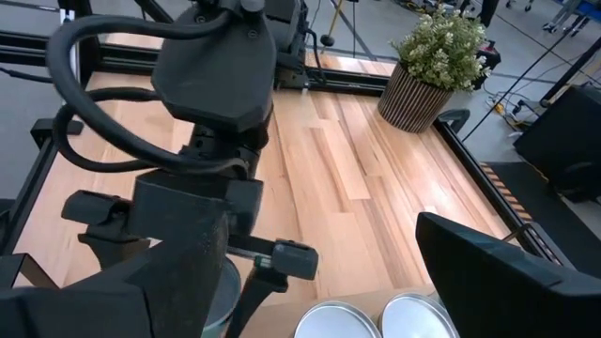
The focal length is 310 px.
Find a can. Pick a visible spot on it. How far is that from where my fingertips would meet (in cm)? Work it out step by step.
Where the fingertips would meet: at (328, 223), depth ~ 10.9 cm
Can: at (334, 319), depth ~ 22.3 cm
Ahead = object depth - fingertip depth = 22.3 - 10.9 = 11.4 cm
Right of the fingertips ~ 1.6 cm
Down from the fingertips ~ 9.0 cm
Total distance = sqrt(ahead**2 + right**2 + down**2) = sqrt(11.4**2 + 1.6**2 + 9.0**2) = 14.6 cm
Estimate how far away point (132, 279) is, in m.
0.061
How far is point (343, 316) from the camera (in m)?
0.226
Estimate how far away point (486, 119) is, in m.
2.716
